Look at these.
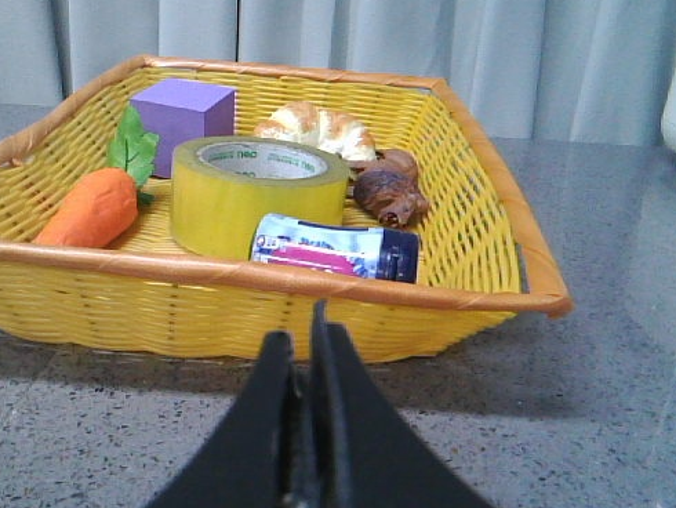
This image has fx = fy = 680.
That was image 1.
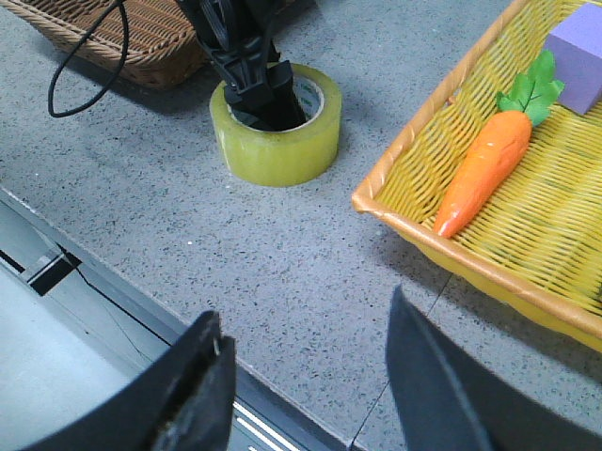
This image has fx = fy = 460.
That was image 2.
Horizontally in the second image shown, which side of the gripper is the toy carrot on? Right.
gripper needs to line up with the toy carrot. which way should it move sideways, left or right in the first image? Left.
